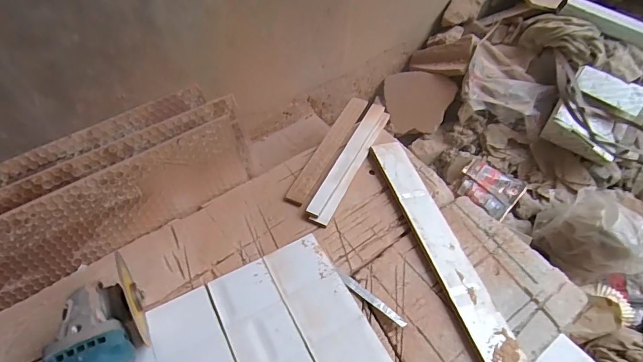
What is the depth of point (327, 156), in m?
0.607
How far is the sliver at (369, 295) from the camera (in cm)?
45.2
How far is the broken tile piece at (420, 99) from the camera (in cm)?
79.8
